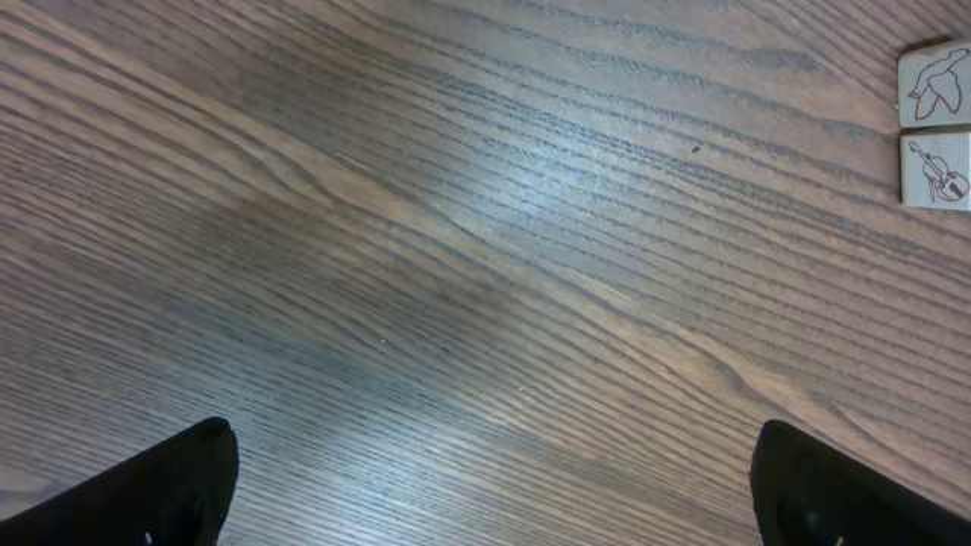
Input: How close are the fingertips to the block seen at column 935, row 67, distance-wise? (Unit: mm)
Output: 224
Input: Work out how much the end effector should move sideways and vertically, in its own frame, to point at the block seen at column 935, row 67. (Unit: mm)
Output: right by 171, up by 61
